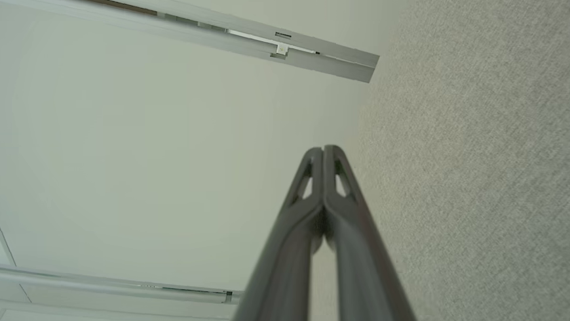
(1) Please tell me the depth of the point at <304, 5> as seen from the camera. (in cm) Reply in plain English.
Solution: The camera is separated from the point at <304, 5> by 65.4 centimeters.
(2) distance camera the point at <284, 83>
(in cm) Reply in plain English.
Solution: Relative to the camera, the point at <284, 83> sits at a depth of 78.0 centimeters.
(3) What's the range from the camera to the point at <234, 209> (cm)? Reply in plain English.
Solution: The camera sees the point at <234, 209> at a depth of 106.0 centimeters.
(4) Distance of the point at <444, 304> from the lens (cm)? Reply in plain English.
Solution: The point at <444, 304> appears at a camera distance of 21.5 centimeters.
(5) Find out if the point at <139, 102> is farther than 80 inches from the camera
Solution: no
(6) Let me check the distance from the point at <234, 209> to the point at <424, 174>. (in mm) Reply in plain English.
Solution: Straight-line distance, the point at <234, 209> to the point at <424, 174>: 864 millimeters.
